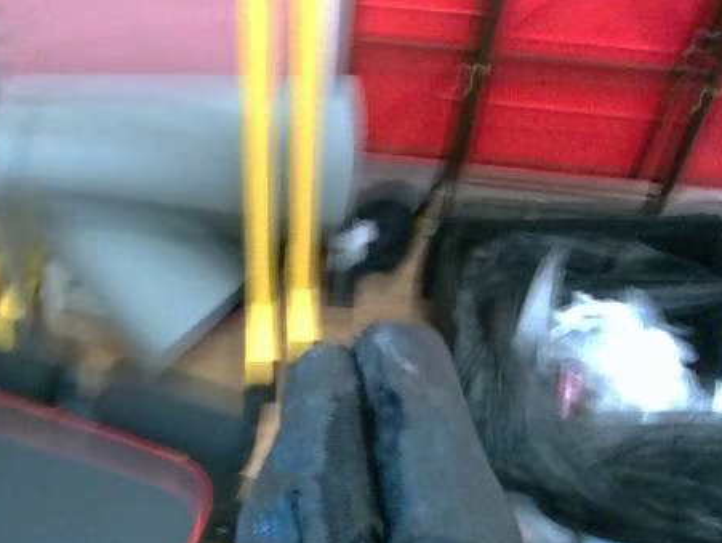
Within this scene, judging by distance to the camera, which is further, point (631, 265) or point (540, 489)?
point (631, 265)

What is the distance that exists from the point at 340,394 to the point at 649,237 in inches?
43.47

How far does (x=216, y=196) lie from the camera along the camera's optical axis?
103.5 cm

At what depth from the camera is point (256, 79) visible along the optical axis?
0.892 meters

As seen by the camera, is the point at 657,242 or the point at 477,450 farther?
the point at 657,242

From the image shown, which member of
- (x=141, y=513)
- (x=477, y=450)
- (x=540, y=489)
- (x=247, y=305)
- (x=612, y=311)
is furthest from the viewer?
(x=247, y=305)

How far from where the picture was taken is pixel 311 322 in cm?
114.4

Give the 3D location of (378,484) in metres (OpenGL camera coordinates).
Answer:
(0.002, -0.023, -0.072)

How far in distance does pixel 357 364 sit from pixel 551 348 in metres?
0.976

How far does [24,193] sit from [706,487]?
3.460ft

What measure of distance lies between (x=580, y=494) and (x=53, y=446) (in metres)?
0.628

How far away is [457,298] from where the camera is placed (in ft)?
3.085

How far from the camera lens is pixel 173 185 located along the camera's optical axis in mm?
1001

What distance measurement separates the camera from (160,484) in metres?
0.456

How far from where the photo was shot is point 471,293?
0.937 meters

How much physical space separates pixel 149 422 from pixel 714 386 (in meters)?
0.853

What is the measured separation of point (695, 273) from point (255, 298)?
0.728 meters

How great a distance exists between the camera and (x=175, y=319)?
102.8cm

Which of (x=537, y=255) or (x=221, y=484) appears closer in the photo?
(x=221, y=484)

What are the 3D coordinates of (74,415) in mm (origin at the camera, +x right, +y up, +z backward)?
(-226, -114, -501)

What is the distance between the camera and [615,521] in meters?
0.857

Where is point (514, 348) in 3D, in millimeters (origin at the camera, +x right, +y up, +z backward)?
(201, -100, -867)

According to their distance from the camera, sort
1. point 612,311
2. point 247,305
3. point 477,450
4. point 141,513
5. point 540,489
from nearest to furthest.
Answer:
point 477,450, point 141,513, point 540,489, point 612,311, point 247,305
